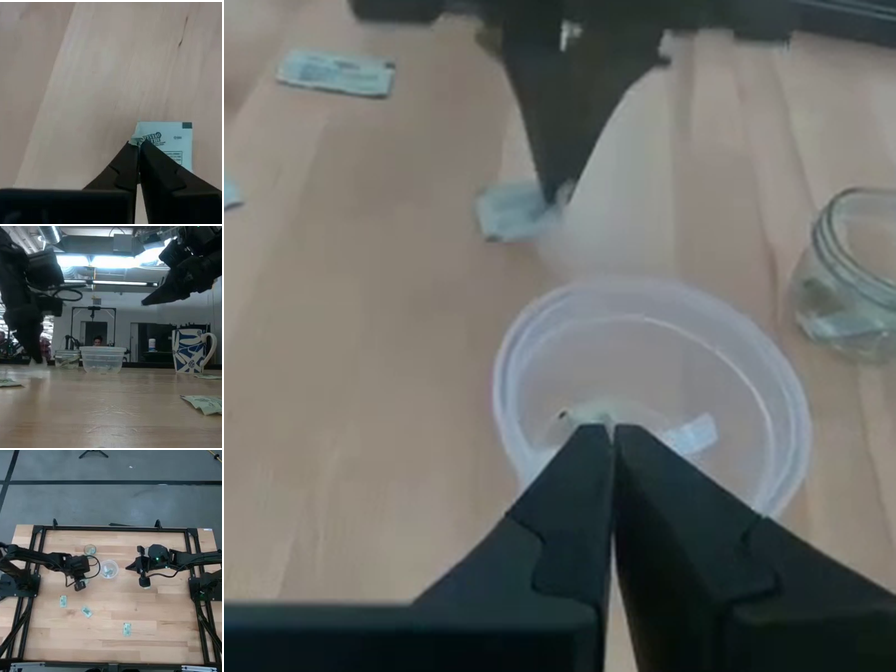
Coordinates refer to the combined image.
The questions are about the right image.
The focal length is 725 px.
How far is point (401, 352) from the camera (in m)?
0.301
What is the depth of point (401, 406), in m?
0.285
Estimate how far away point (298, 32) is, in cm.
43.7
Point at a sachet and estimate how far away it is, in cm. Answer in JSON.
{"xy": [519, 212], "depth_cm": 36.4}
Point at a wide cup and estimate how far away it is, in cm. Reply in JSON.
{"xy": [650, 381], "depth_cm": 29.5}
